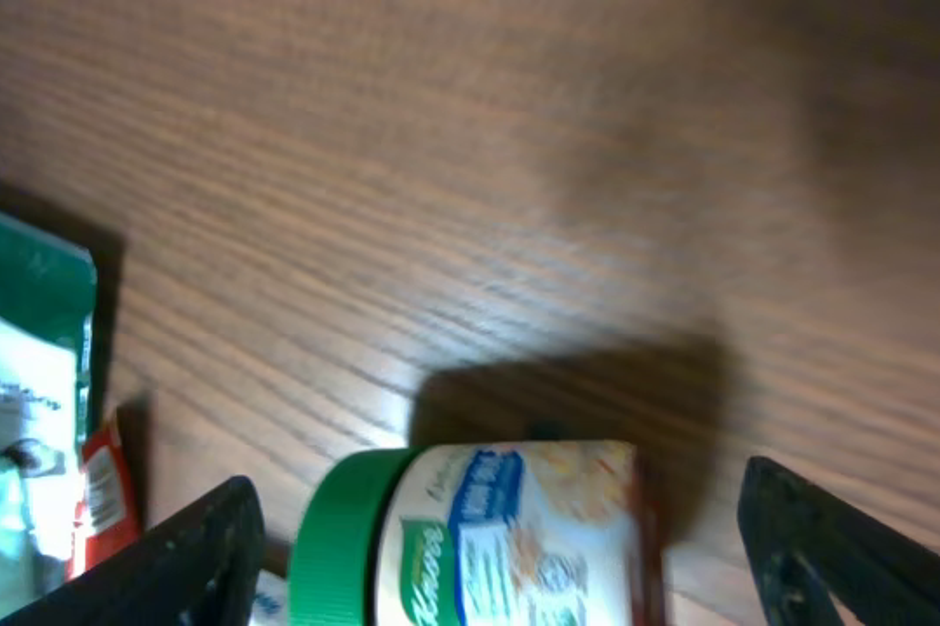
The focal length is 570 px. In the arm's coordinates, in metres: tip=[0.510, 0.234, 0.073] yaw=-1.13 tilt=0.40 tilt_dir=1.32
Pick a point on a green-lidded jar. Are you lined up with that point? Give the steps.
Green-lidded jar: pixel (479, 536)
Going straight down, the gripper lands at: (570, 383)
Offset right in the image ~ -0.010 m
Offset up in the image ~ -0.021 m
Image right, in the arm's axes = (cos(yaw), sin(yaw)) = (cos(-1.13), sin(-1.13)) = (0.427, -0.904)
Image up, in the arm's axes = (-sin(yaw), cos(yaw)) = (0.904, 0.427)
Move = offset right * image right + offset up * image up = -0.010 * (0.427, -0.904) + (-0.021) * (0.904, 0.427) = (-0.023, 0.000) m
Target = tip + move = (0.510, 0.234) + (-0.023, 0.000) = (0.487, 0.234) m
Distance to move = sqrt((-0.023)**2 + 0.000**2) = 0.023 m
Lined up (within 0.02 m)? 0.023 >= 0.02, so no
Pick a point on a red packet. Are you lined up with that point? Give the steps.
Red packet: pixel (107, 527)
Going straight down, the gripper lands at: (570, 383)
Offset right in the image ~ -0.177 m
Offset up in the image ~ -0.073 m
Image right, in the arm's axes = (cos(yaw), sin(yaw)) = (cos(-1.13), sin(-1.13)) = (0.427, -0.904)
Image up, in the arm's axes = (-sin(yaw), cos(yaw)) = (0.904, 0.427)
Move = offset right * image right + offset up * image up = -0.177 * (0.427, -0.904) + (-0.073) * (0.904, 0.427) = (-0.142, 0.129) m
Target = tip + move = (0.510, 0.234) + (-0.142, 0.129) = (0.368, 0.363) m
Distance to move = sqrt((-0.142)**2 + 0.129**2) = 0.192 m
Lined up (within 0.02 m)? 0.192 >= 0.02, so no
